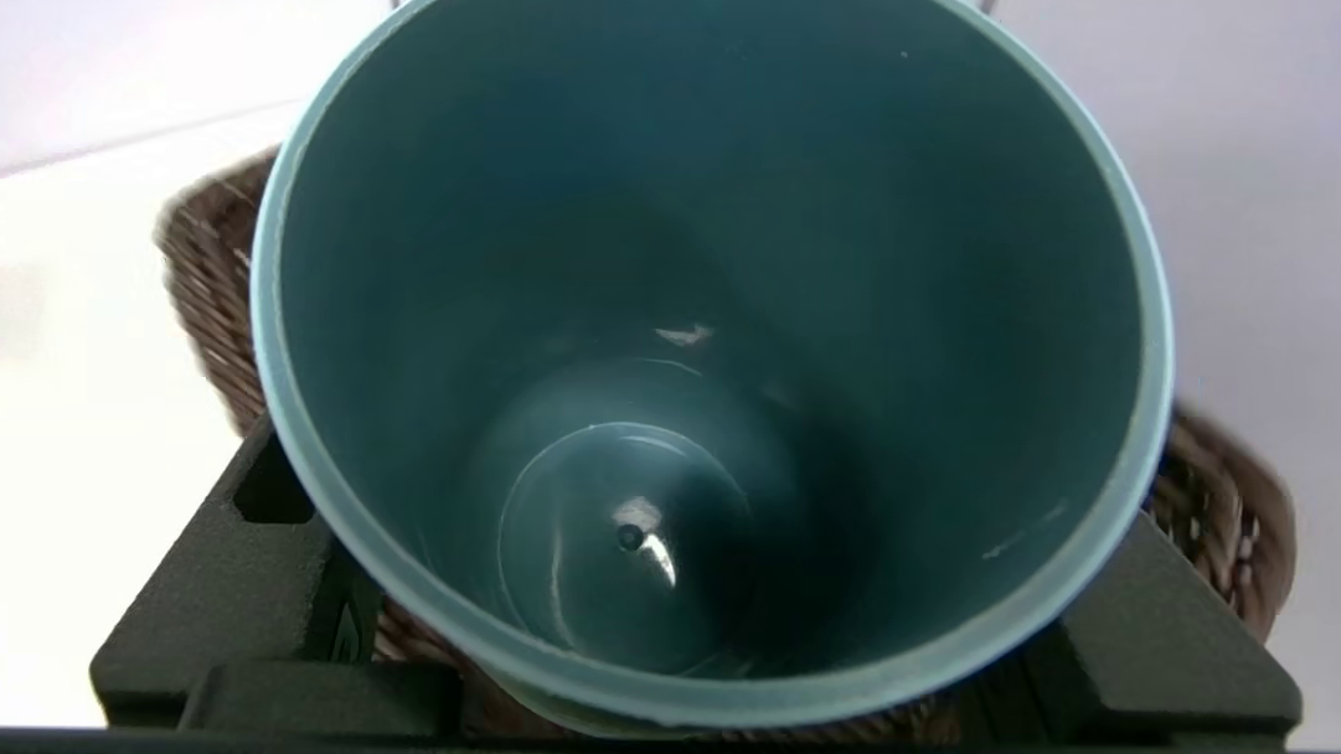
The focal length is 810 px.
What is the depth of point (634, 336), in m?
0.155
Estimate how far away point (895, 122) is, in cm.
10.1
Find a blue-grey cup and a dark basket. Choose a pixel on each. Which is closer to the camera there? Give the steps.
Blue-grey cup: at (715, 309), depth: about 14.4 cm
Dark basket: at (1216, 504), depth: about 18.2 cm
Depths: 14.4 < 18.2
Answer: blue-grey cup
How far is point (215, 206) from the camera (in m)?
0.277
